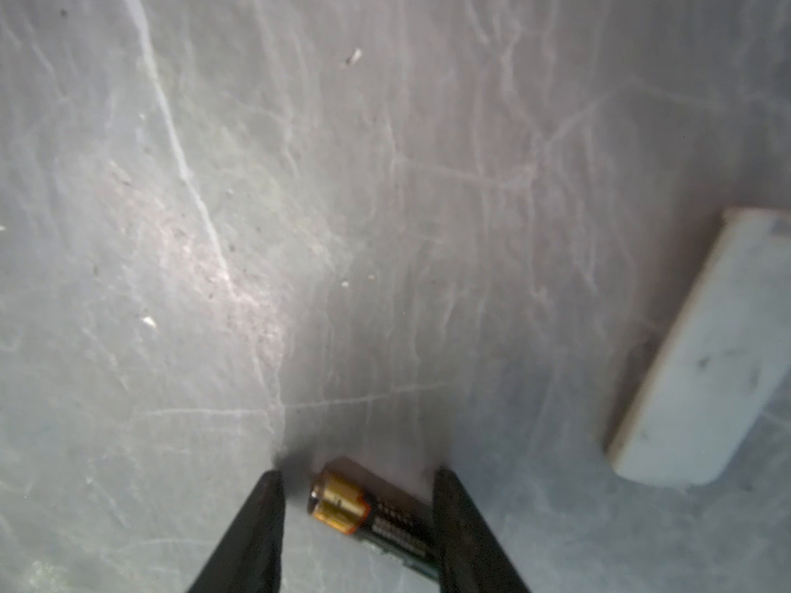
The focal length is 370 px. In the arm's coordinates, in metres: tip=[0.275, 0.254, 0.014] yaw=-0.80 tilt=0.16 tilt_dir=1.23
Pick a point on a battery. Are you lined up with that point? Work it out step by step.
Battery: at (351, 508)
Spot straight below the gripper: (359, 490)
Offset right in the image ≈ -0.001 m
Offset up in the image ≈ -0.003 m
Image right, in the arm's axes = (cos(yaw), sin(yaw)) = (cos(-0.80), sin(-0.80)) = (0.697, -0.717)
Image up, in the arm's axes = (-sin(yaw), cos(yaw)) = (0.717, 0.697)
Move = offset right * image right + offset up * image up = -0.001 * (0.697, -0.717) + (-0.003) * (0.717, 0.697) = (-0.003, -0.001) m
Goal = tip + move = (0.275, 0.254) + (-0.003, -0.001) = (0.272, 0.253) m
Distance to move = sqrt((-0.003)^2 + (-0.001)^2) = 0.003 m
Lined up (within 0.02 m)? 0.003 < 0.02, so yes
